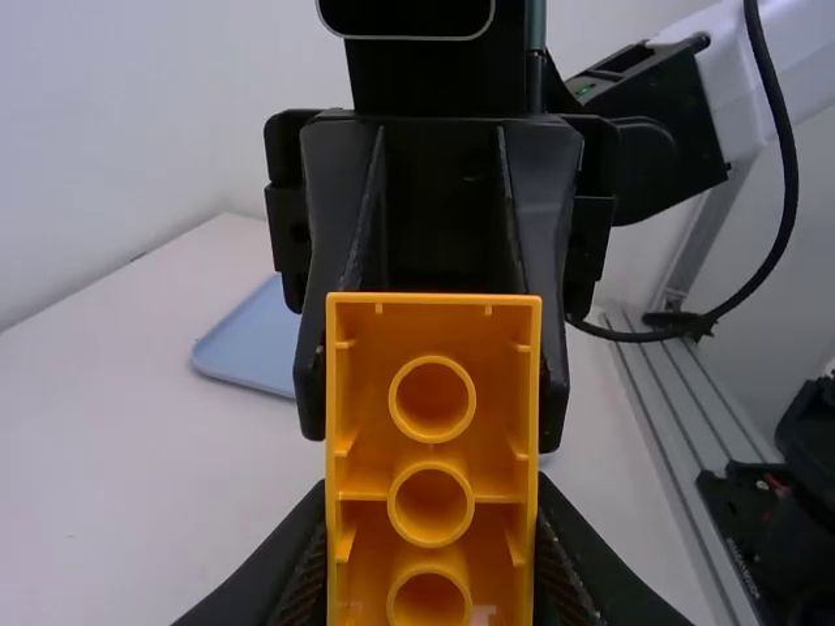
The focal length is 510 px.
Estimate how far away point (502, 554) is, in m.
0.089
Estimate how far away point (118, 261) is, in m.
0.667
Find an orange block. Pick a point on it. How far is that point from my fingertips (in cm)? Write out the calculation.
Where the fingertips would meet: pixel (431, 502), depth ≈ 9.5 cm
Orange block: pixel (433, 372), depth ≈ 8.6 cm
Forward = object depth - fingertip depth = 8.6 - 9.5 = -0.9 cm
Right of the fingertips ≈ 0.0 cm
Down from the fingertips ≈ -2.5 cm
Total distance = √(forward² + right² + down²) = √((-0.9)² + 0.0² + (-2.5)²) = 2.7 cm
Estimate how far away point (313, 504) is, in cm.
7.9
